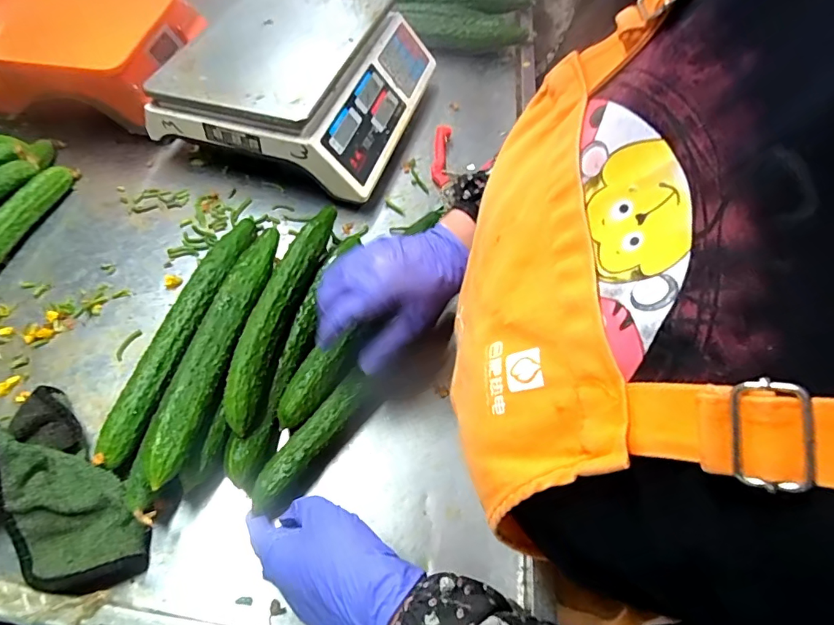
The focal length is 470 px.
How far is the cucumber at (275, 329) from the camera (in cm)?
47.3
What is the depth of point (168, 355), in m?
0.473
